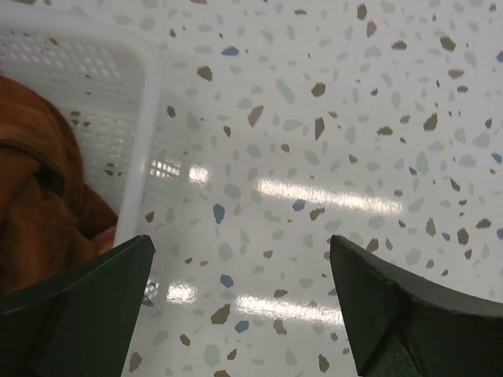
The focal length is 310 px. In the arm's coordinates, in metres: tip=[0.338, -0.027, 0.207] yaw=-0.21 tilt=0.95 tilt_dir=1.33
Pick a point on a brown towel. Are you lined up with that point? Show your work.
Brown towel: pixel (51, 214)
Spot straight below the gripper: (238, 231)
Gap right in the image ≈ -0.127 m
Gap up in the image ≈ 0.015 m
Image right, in the arm's axes = (cos(yaw), sin(yaw)) = (cos(-0.21), sin(-0.21)) = (0.978, -0.208)
Image up, in the arm's axes = (-sin(yaw), cos(yaw)) = (0.208, 0.978)
Move = gap right × image right + gap up × image up = -0.127 × (0.978, -0.208) + 0.015 × (0.208, 0.978) = (-0.121, 0.041) m
Goal = tip + move = (0.338, -0.027) + (-0.121, 0.041) = (0.217, 0.014) m
Distance to move = √((-0.121)² + 0.041²) = 0.128 m
Lined up (within 0.02 m)? 0.128 ≥ 0.02, so no
